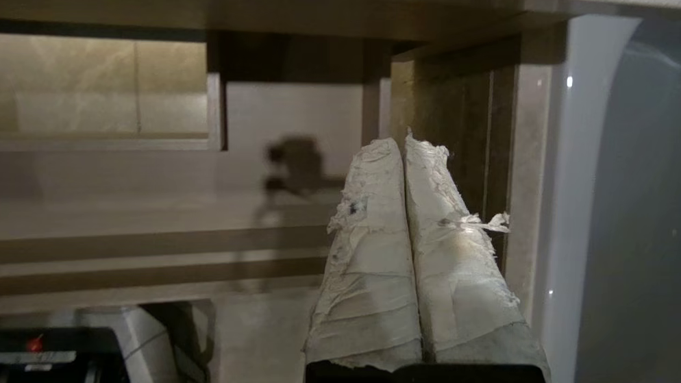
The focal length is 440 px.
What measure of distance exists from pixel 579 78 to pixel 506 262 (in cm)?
25.8

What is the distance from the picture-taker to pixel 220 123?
2.222 feet

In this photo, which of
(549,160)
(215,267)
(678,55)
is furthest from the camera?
(678,55)

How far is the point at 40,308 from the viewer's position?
593 mm

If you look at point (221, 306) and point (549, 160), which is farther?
point (221, 306)

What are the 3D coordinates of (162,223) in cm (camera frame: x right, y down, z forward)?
(-31.3, 5.7, 79.2)

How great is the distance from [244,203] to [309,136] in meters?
0.172

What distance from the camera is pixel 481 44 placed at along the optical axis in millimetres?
598

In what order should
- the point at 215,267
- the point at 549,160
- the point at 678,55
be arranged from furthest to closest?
1. the point at 678,55
2. the point at 215,267
3. the point at 549,160

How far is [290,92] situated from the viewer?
0.793 meters

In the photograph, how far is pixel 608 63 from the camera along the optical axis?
21.82 inches

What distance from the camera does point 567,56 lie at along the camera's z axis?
1.775 feet

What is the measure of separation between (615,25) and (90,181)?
0.828 metres

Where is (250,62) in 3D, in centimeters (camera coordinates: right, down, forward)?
(-15.7, -22.6, 76.9)

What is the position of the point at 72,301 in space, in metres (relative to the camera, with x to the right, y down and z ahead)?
(-0.361, 0.149, 0.610)

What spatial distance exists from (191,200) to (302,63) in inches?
12.38

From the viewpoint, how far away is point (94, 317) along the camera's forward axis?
814 mm

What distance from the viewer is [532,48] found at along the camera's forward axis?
0.537 metres

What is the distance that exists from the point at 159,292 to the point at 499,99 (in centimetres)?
54.4

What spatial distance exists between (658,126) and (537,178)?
629mm

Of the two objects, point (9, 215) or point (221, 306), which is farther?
point (221, 306)

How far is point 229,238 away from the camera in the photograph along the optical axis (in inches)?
30.94

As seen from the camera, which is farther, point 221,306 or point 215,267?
point 221,306
